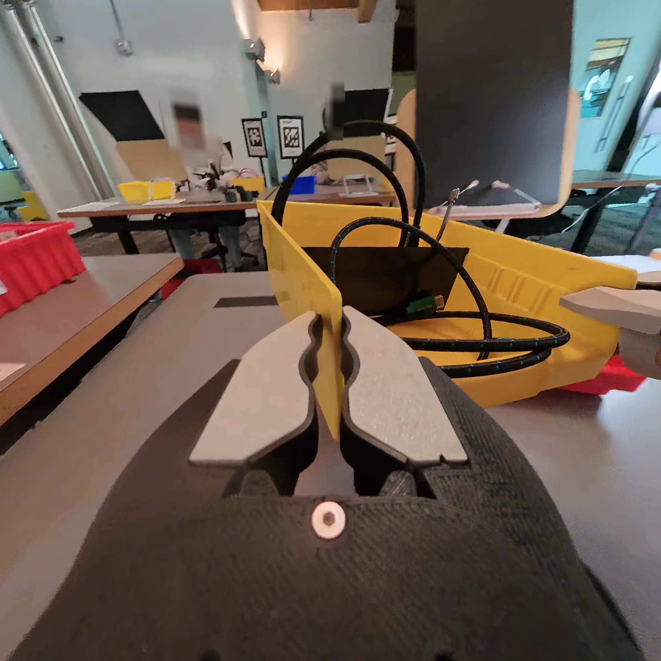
distance from camera to the grey table at (179, 357): 44.4 cm
camera range gap the surface at (551, 9) over the surface at (593, 306): 31.3 cm
real distance the yellow plastic bin at (529, 286) to the grey table at (179, 357): 46.9 cm
the yellow plastic bin at (529, 286) z distance from camera: 23.6 cm
the surface at (86, 499) depth value: 26.5 cm
the surface at (304, 297)/the surface at (636, 62) farther from lens: the surface at (636, 62)
